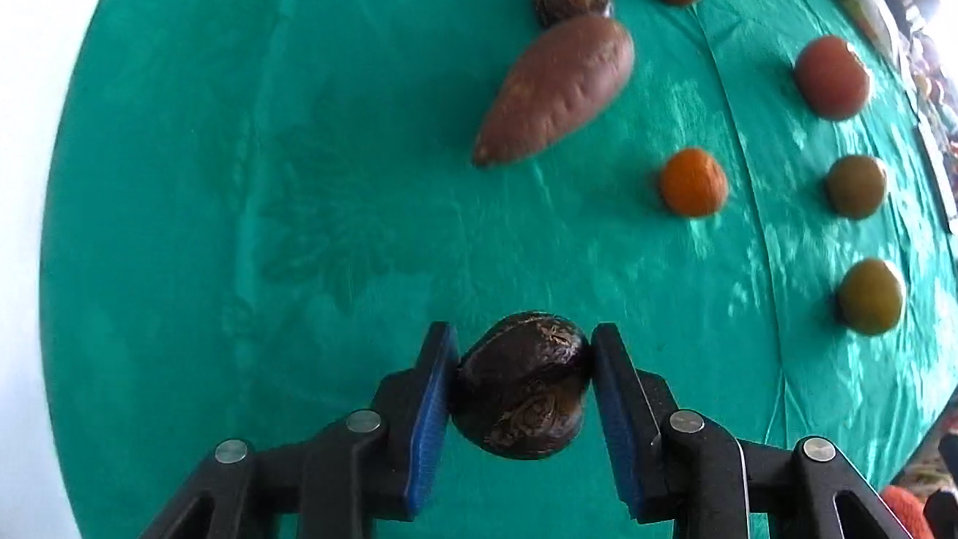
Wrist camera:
If the camera moved only as far as the red apple is away, would it still fall short of the sweet potato? Format: JSON
Answer: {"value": "no"}
If this photo were rotated a full 360 degrees, would the red apple end up to the right or left of the sweet potato? Format: JSON
Answer: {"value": "right"}
If the two objects were actually the same size, which would look smaller in the image, the red apple or the sweet potato? Format: JSON
Answer: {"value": "the red apple"}
Suppose the red apple leans over sideways onto the dark brown wrinkled fruit @ [524, 395]. Which side of the red apple should be propped, left or right, camera's view? Format: JSON
Answer: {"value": "left"}
